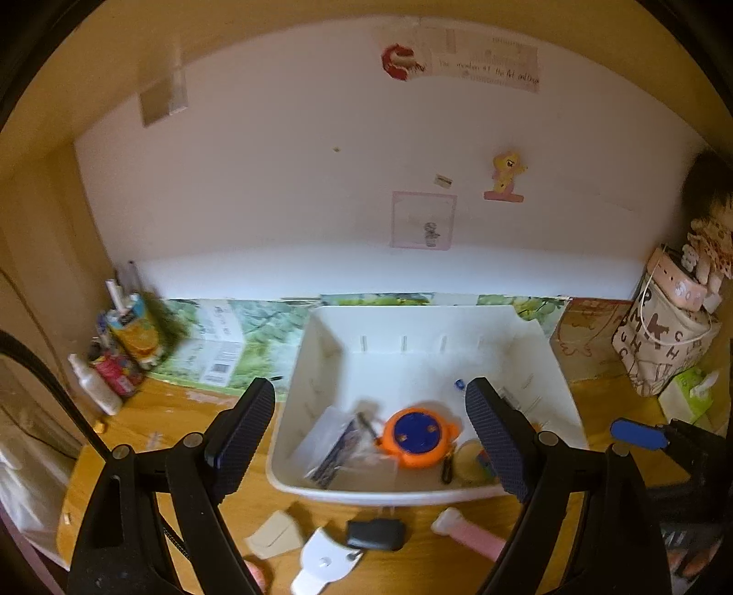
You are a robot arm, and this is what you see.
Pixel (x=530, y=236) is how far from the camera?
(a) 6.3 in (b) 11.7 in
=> (b) 11.7 in
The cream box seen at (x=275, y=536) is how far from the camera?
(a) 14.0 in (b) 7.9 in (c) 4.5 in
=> (b) 7.9 in
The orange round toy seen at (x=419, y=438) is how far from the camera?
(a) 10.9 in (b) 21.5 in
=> (a) 10.9 in
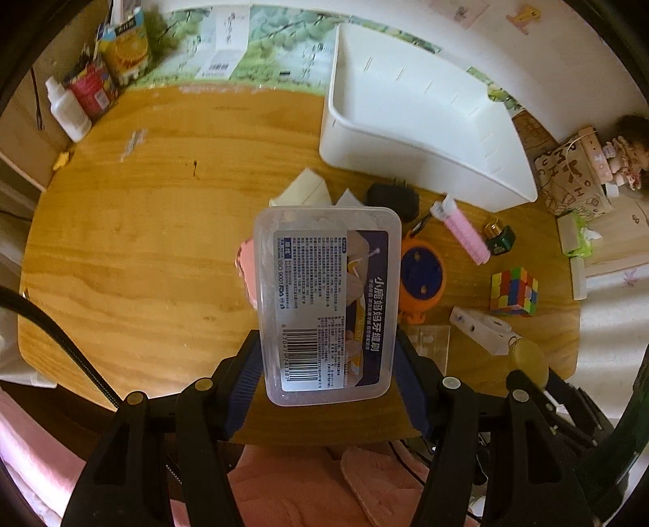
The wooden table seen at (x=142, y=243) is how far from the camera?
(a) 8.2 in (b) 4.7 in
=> (a) 8.2 in
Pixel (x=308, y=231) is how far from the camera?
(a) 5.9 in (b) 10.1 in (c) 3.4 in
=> (c) 3.4 in
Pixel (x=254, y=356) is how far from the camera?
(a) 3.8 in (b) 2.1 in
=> (a) 3.8 in
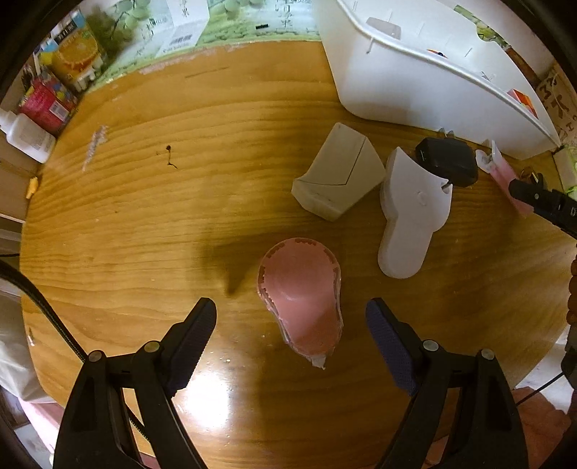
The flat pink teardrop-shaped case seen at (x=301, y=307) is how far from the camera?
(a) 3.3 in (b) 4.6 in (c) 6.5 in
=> (b) 4.6 in
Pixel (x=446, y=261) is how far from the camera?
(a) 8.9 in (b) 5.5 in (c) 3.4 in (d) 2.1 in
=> (b) 5.5 in
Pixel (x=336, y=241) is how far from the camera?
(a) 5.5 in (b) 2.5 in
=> (a) 5.5 in
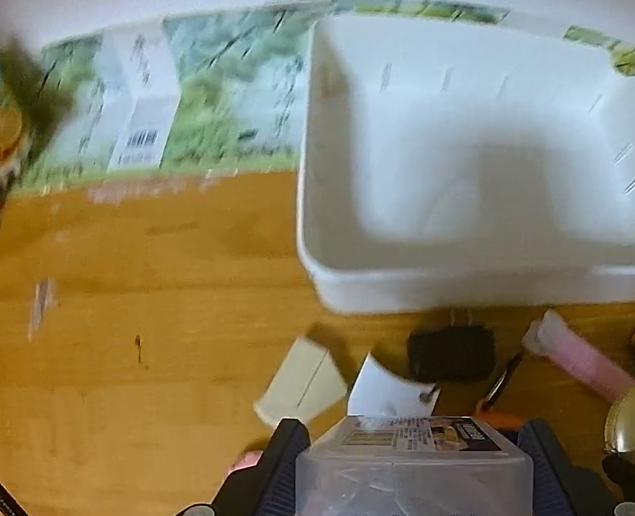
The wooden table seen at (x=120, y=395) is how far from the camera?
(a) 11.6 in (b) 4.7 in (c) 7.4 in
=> (a) 11.6 in
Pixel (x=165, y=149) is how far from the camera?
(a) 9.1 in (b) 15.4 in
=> (b) 15.4 in
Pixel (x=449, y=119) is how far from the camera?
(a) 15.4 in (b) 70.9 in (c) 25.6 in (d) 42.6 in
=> (a) 15.4 in
